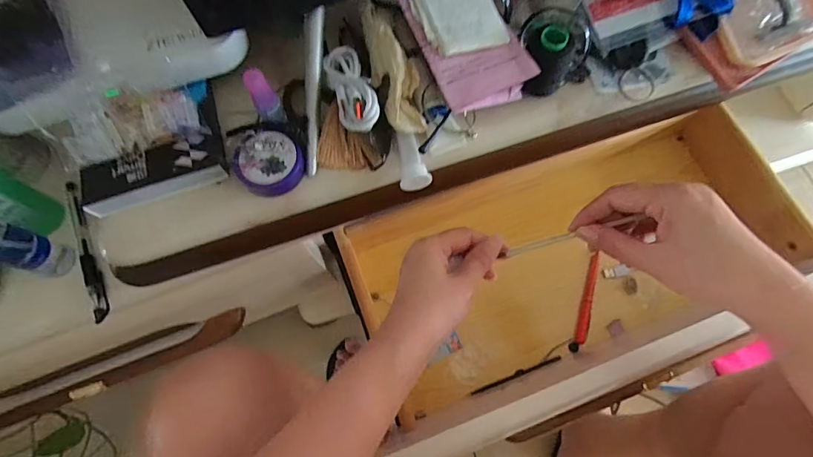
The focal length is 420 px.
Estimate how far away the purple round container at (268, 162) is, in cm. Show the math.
Opposite edges: (232, 161), (305, 161)
Real size parallel to the image plane: about 5.7 cm
Size in the image = 305 - 232 = 73 px
Distance = focal length * real size / size in the image = 420 * 5.7 / 73 = 32.8 cm
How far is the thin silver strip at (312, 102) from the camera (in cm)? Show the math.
Opposite edges: (315, 9), (307, 175)
Real size parallel to the image plane: about 13.0 cm
Size in the image = sqrt((315 - 307)^2 + (175 - 9)^2) = 166 px
Distance = focal length * real size / size in the image = 420 * 13.0 / 166 = 32.9 cm
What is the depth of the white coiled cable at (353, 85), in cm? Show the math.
Opposite edges: (337, 46), (367, 132)
Real size parallel to the image plane: about 6.8 cm
Size in the image = sqrt((367 - 337)^2 + (132 - 46)^2) = 91 px
Distance = focal length * real size / size in the image = 420 * 6.8 / 91 = 31.4 cm
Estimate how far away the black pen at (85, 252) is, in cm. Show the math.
Opposite edges: (69, 181), (104, 320)
Real size parallel to the image plane: about 13.2 cm
Size in the image = sqrt((104 - 69)^2 + (320 - 181)^2) = 143 px
Distance = focal length * real size / size in the image = 420 * 13.2 / 143 = 38.8 cm
